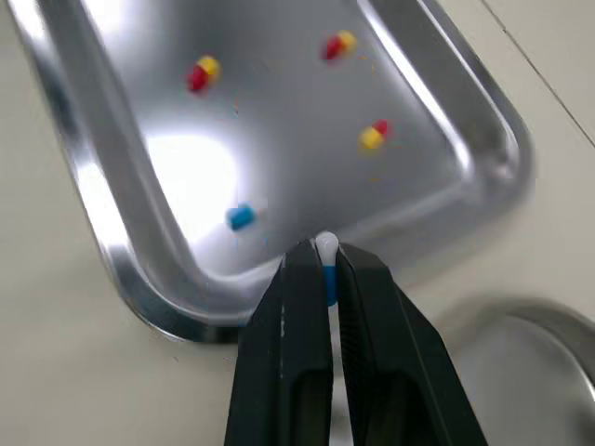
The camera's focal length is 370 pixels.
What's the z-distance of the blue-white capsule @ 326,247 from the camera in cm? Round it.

Roughly 10 cm.

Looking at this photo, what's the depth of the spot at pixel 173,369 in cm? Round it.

Roughly 15 cm.

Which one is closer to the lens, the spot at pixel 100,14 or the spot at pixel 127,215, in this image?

The spot at pixel 127,215.

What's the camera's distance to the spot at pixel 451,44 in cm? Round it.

Roughly 21 cm.

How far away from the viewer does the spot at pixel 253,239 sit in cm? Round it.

Roughly 18 cm.

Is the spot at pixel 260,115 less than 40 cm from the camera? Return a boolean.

True

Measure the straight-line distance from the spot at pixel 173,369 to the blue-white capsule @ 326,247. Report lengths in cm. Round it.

Roughly 10 cm.

